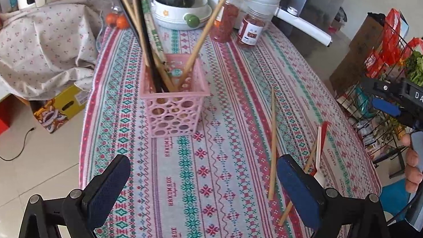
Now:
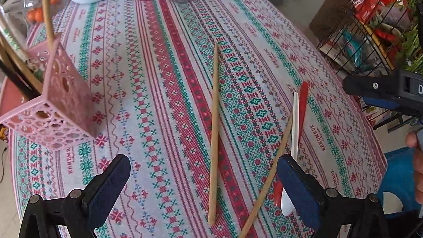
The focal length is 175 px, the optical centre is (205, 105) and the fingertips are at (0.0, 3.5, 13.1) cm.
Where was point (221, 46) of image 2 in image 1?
[275, 90]
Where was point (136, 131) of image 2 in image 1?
[225, 134]
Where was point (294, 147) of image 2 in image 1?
[317, 160]
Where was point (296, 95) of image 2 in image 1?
[320, 129]
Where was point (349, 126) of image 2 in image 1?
[352, 154]
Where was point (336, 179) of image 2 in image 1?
[343, 186]
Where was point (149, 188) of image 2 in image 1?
[232, 172]
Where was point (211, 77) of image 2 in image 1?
[270, 109]
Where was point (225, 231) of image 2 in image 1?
[277, 206]
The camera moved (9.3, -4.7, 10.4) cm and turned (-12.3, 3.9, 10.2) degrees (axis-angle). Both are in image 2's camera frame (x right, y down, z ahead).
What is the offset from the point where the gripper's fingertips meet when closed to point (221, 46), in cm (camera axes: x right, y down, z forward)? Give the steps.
In image 1: (275, 90)
Lens distortion: too large to triangulate
Depth ≈ 26.2 cm
Right of the camera ≈ 2.6 cm
Down from the camera ≈ -9.3 cm
From the fingertips = (right, down, depth) − fingertips = (2.6, -9.3, 26.2) − (0.0, 3.5, 13.1) = (2.6, -12.8, 13.1) cm
Between the fingers? no
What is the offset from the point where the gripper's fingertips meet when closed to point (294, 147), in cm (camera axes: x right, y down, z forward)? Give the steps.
In image 1: (317, 160)
Lens distortion: too large to triangulate
Depth ≈ 19.1 cm
Right of the camera ≈ 11.0 cm
Down from the camera ≈ 5.1 cm
From the fingertips = (right, down, depth) − fingertips = (11.0, 5.1, 19.1) − (0.0, 3.5, 13.1) = (11.0, 1.6, 6.0) cm
Between the fingers? no
